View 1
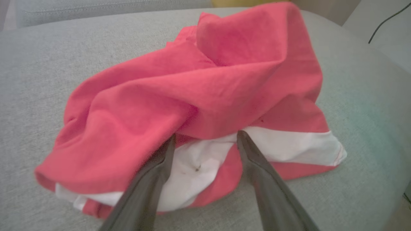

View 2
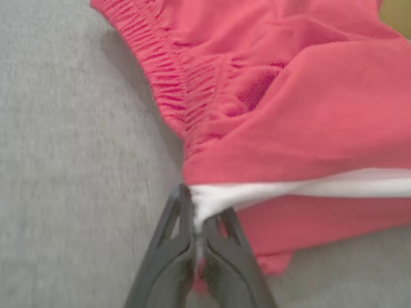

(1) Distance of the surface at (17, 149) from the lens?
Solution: 12 cm
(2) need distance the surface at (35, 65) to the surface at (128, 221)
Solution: 9 cm
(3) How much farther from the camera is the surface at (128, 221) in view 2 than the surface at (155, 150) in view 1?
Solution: 3 cm
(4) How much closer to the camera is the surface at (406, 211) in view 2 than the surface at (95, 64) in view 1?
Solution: 5 cm
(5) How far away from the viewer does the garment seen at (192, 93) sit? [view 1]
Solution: 8 cm
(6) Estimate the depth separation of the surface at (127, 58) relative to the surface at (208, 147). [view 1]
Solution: 8 cm
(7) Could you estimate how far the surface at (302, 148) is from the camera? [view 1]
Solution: 12 cm
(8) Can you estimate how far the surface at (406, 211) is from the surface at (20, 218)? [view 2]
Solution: 14 cm
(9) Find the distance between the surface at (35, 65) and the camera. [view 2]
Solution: 15 cm
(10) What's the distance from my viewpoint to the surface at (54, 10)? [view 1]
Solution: 34 cm
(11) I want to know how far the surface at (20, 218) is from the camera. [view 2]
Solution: 11 cm
